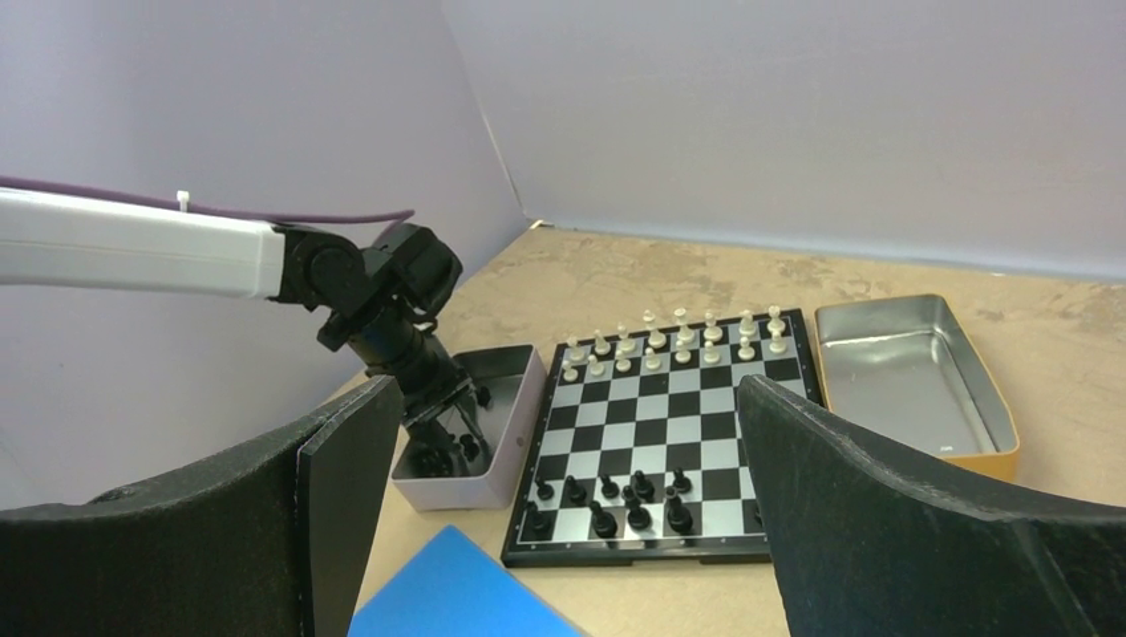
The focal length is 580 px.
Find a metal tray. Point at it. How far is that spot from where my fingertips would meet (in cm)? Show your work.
Where the fingertips would meet: pixel (567, 387), depth ≈ 15.0 cm
Metal tray: pixel (904, 374), depth ≈ 52.4 cm
Forward = object depth − fingertip depth = 52.4 − 15.0 = 37.4 cm
Right of the fingertips ≈ 30.4 cm
Down from the fingertips ≈ 2.8 cm
Straight-line distance = √(forward² + right² + down²) = √(37.4² + 30.4² + 2.8²) = 48.3 cm
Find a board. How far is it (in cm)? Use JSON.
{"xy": [643, 418], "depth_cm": 56.4}
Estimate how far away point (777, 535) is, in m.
0.123
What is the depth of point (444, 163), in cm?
91.6
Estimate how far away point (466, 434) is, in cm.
60.4
